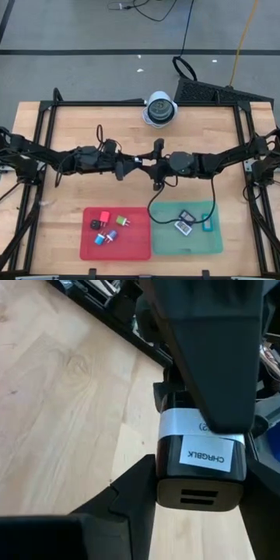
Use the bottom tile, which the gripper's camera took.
(1) Depth of the surface at (279, 458) from the viewer?
[A] 53 inches
[B] 111 inches
[C] 25 inches
[D] 234 inches
Solution: [B]
(2) From where the camera sits, does the surface at (67, 319) lie nearer than the black labelled block @ (201, 473)?
[A] No
[B] Yes
Solution: [A]
(3) Depth estimate for the surface at (194, 525), please.
[A] 3 inches
[B] 12 inches
[C] 24 inches
[D] 6 inches
Solution: [B]
(4) With the surface at (176, 449) as zero, what's the depth of the surface at (50, 308)?
[A] 20 inches
[B] 12 inches
Solution: [B]
